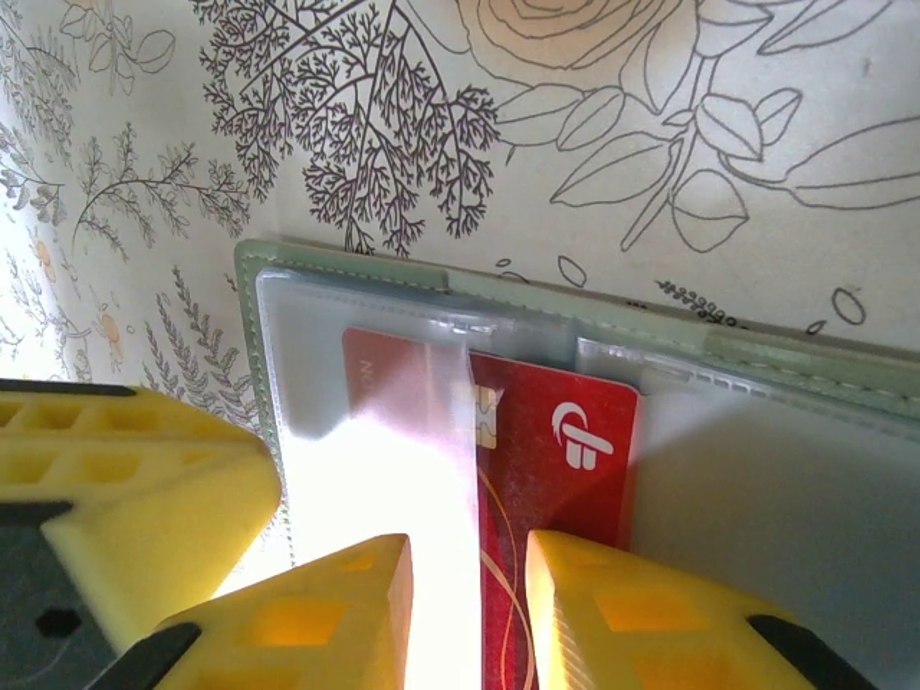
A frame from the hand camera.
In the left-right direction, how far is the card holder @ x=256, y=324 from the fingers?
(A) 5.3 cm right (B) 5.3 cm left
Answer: (B)
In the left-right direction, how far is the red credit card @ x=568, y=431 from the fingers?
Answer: 1.5 cm right
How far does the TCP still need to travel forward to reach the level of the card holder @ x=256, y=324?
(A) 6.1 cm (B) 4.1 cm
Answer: (A)
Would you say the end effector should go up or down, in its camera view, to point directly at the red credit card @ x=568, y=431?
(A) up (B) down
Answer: (A)
